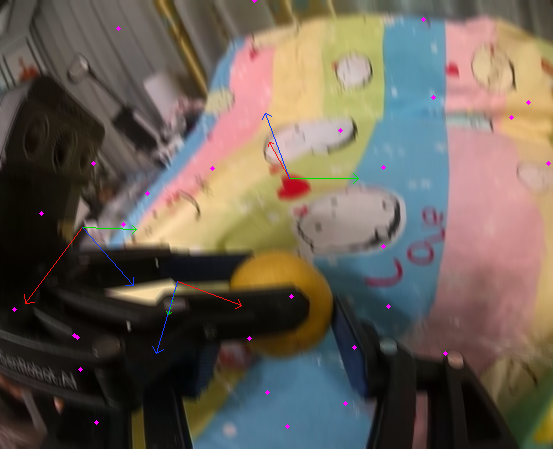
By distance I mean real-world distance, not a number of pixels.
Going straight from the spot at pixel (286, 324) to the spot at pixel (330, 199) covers 19.6 cm.
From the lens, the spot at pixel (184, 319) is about 6.0 cm away.
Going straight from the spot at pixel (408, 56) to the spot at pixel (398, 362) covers 46.5 cm.
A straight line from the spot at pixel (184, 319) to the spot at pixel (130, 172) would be 230.5 cm long.
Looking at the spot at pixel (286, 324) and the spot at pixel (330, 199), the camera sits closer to the spot at pixel (286, 324).
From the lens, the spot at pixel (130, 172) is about 187.9 cm away.
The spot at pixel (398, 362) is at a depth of 6.1 cm.
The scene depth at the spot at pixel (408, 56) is 30.0 cm.
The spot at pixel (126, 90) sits 114.9 cm from the camera.
